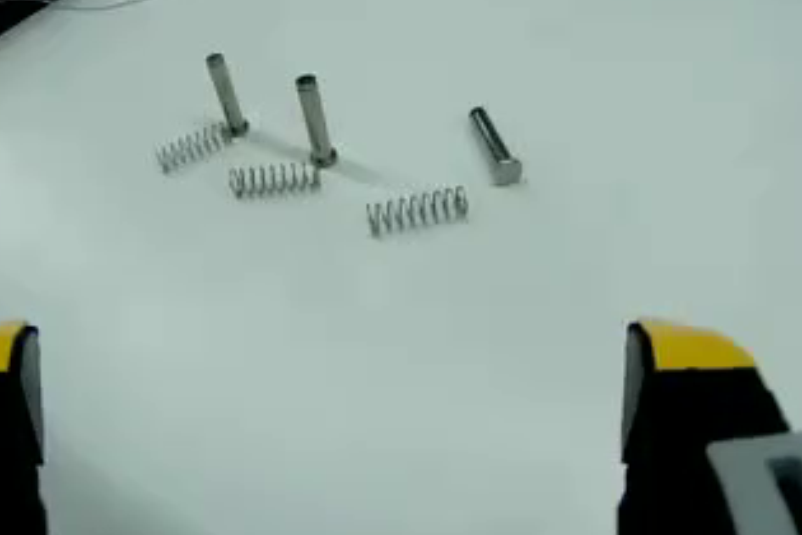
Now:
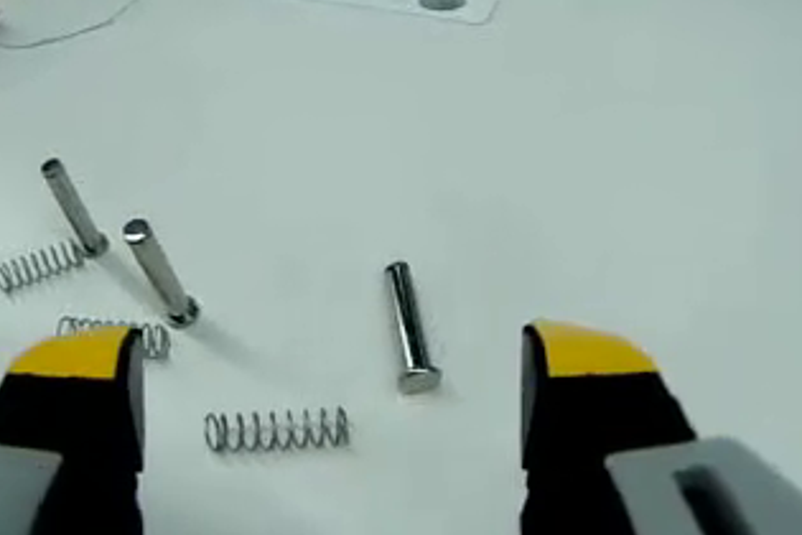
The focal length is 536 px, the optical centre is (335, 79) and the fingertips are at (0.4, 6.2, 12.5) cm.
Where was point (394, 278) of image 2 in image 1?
[476, 118]
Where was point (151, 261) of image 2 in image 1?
[311, 108]
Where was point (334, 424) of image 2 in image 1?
[457, 198]
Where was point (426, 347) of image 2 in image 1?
[508, 152]
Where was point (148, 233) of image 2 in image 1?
[314, 84]
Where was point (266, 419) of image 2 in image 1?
[409, 201]
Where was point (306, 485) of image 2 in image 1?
[441, 249]
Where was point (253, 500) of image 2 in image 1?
[406, 261]
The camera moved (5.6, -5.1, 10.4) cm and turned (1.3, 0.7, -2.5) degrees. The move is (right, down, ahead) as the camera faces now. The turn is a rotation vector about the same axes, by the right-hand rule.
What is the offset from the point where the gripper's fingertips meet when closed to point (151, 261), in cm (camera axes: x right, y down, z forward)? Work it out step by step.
In image 1: (311, 108)
Lens distortion: too large to triangulate
Depth ≈ 19.2 cm
Right of the camera ≈ -7.2 cm
Down from the camera ≈ 7.1 cm
From the fingertips = (right, down, depth) − fingertips = (-7.2, 7.1, 19.2) − (0.4, 6.2, 12.5) = (-7.6, 0.9, 6.7) cm
Is that point where the fingertips would close? no
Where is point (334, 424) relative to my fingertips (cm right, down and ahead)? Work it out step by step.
In image 1: (457, 198)
Lens distortion: too large to triangulate
Depth ≈ 16.9 cm
Right of the camera ≈ 0.0 cm
Down from the camera ≈ 12.8 cm
From the fingertips = (right, down, depth) − fingertips = (0.0, 12.8, 16.9) − (0.4, 6.2, 12.5) = (-0.4, 6.6, 4.4) cm
Is that point where the fingertips would close? no
